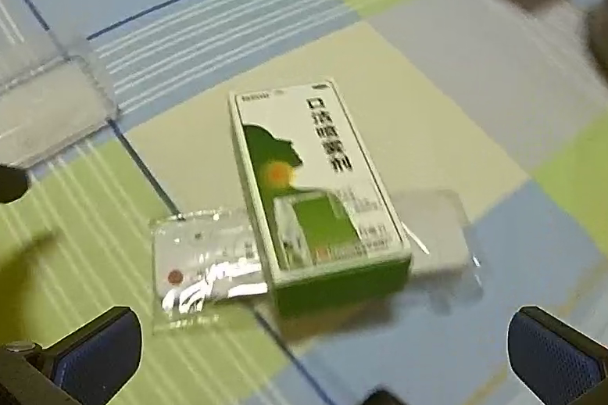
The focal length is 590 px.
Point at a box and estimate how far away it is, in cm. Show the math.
Position in the image: (330, 231)
Edges: (249, 209), (379, 178)
Size in pixels = sqrt((379 - 249)^2 + (209 - 178)^2) = 134 px
Actual size ≈ 5.2 cm
Distance = focal length * actual size / size in pixels = 590 * 5.2 / 134 = 22.9 cm
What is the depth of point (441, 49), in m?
0.35
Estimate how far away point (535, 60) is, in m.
0.36
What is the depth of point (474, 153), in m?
0.31
